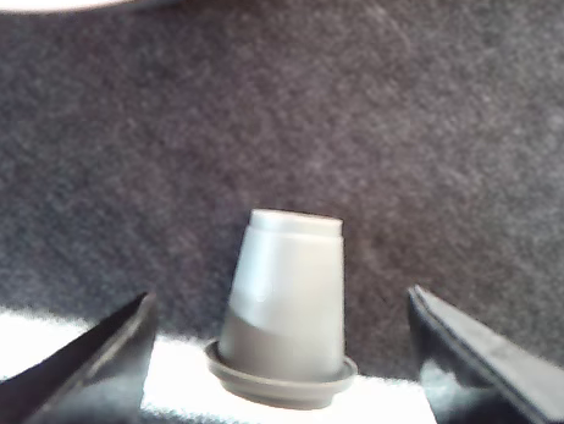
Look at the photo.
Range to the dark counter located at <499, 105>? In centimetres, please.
14.5 centimetres
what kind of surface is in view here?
it's a dark, speckled grey surface with a patch of bright light along the bottom.
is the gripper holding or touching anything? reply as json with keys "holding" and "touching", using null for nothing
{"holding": null, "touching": null}
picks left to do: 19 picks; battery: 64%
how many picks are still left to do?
19 picks
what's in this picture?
a small grey tapered cup-like object with a wide rim at its base sits on a dark speckled surface, with a gripper finger on either side in the foreground.
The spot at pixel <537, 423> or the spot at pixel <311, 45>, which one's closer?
The spot at pixel <537, 423>
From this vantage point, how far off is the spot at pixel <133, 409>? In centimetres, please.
11.6 centimetres
